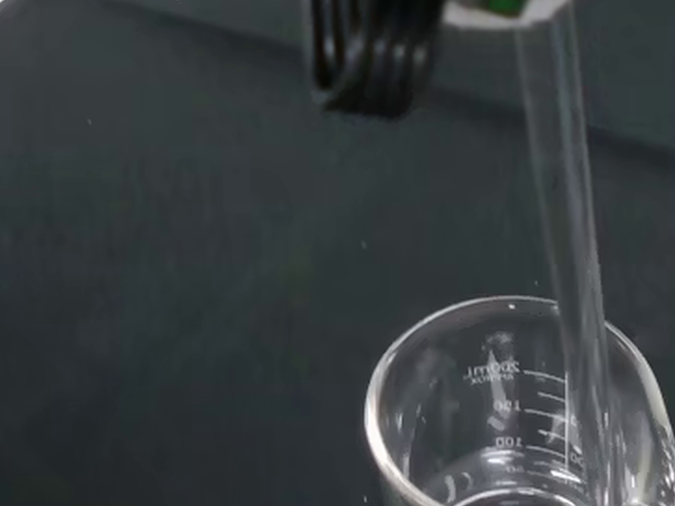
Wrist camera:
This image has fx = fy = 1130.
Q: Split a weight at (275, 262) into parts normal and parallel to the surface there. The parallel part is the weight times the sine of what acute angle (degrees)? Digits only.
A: 0
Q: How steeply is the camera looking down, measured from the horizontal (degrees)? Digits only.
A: 46
